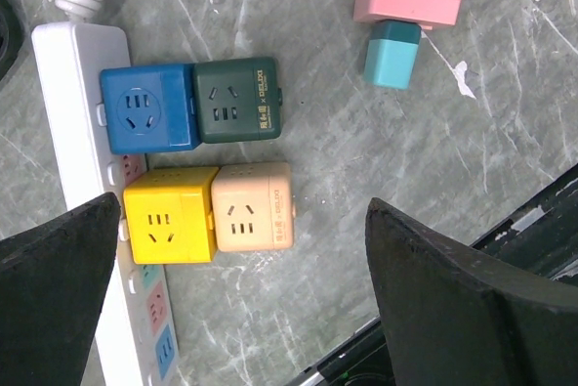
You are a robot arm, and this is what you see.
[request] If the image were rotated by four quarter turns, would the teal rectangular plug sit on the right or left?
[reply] right
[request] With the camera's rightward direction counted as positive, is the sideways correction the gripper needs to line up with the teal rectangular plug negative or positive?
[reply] positive
